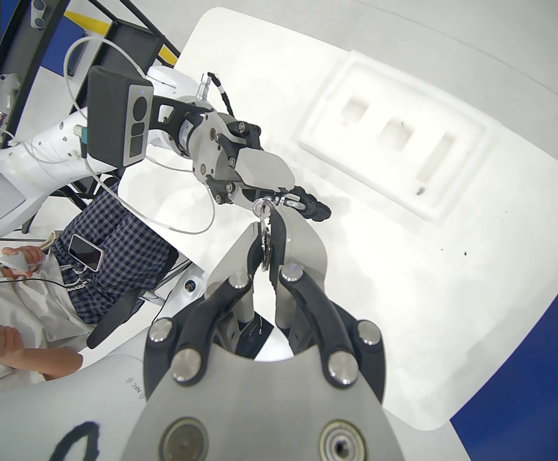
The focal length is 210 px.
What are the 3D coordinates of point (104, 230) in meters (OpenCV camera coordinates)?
(-0.553, 0.031, 0.669)

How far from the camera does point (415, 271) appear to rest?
40.9cm

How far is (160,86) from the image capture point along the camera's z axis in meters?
0.265

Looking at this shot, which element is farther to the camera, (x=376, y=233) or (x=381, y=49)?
(x=381, y=49)

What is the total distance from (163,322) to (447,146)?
496 mm

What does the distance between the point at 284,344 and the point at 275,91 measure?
78.6 cm

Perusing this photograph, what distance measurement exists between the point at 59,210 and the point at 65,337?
58.71 inches

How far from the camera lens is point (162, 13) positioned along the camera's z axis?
4.145 ft

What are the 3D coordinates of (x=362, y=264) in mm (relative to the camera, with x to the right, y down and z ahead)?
(191, 93, 436)

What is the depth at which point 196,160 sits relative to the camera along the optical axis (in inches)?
9.22

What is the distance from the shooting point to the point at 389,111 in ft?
1.268

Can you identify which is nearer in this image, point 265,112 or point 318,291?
point 318,291

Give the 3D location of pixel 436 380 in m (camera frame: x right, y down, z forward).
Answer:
(0.348, 0.334, 0.398)

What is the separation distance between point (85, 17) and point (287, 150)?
7.332 feet

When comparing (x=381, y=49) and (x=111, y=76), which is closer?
(x=111, y=76)

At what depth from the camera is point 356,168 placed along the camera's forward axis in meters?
0.398

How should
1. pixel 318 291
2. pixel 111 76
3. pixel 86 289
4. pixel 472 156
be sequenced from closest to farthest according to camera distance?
pixel 318 291 → pixel 111 76 → pixel 472 156 → pixel 86 289

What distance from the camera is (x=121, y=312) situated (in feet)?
1.948

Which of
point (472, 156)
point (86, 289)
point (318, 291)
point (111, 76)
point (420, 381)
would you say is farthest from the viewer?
point (86, 289)

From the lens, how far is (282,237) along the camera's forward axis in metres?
0.100

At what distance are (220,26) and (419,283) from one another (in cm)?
76.0

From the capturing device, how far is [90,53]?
56.28 inches

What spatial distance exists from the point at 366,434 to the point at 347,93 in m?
0.490
